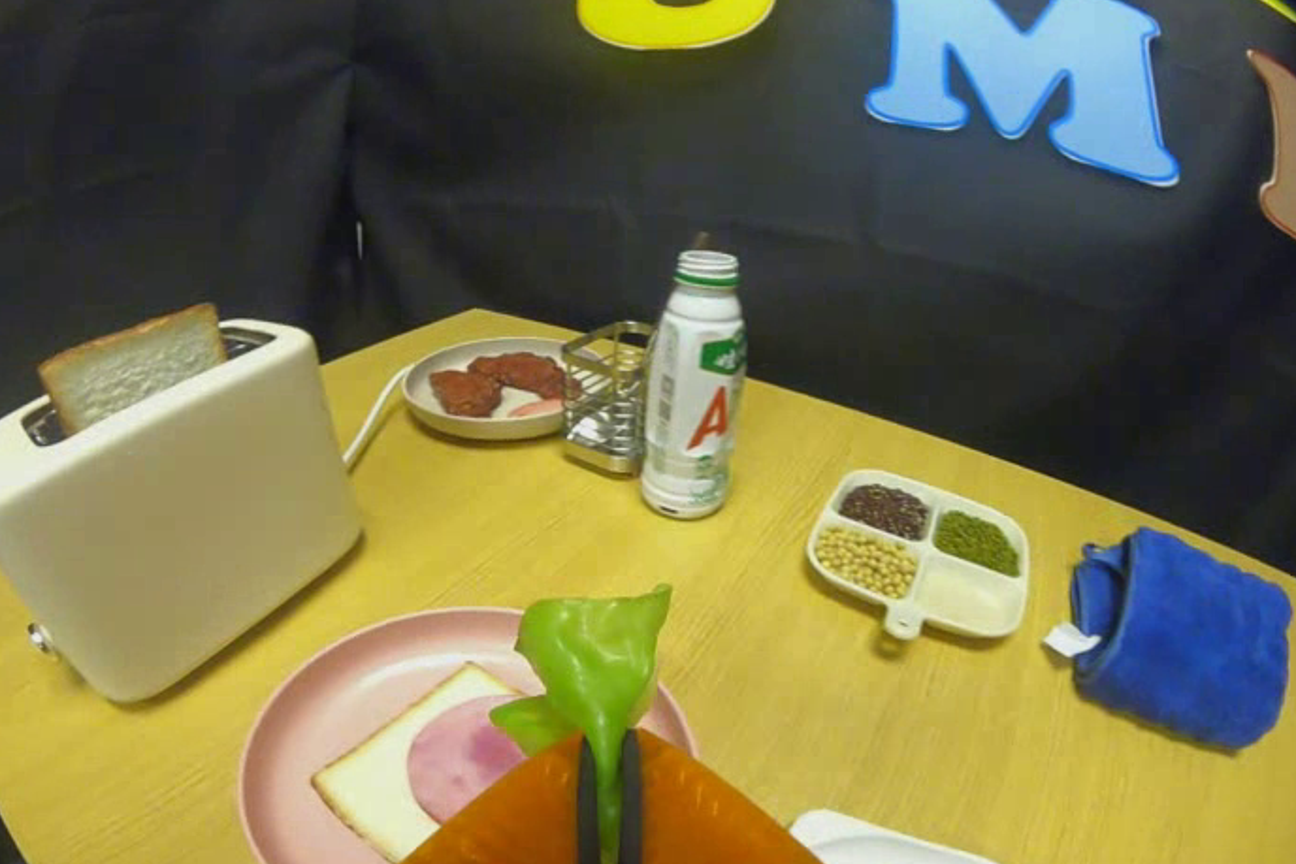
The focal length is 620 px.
Which is further off, the toaster or the plate located at [400, 656]?
1. the toaster 2. the plate
Answer:
2
Jaw opening for the white bottle?
1. 6.1 cm 2. 3.7 cm 3. 2.2 cm 4. 10.3 cm
Answer:
1
How far is the white bottle from where the picture was taken?
1. 8.0 cm 2. 76.5 cm 3. 16.9 cm 4. 36.0 cm
Answer:
4
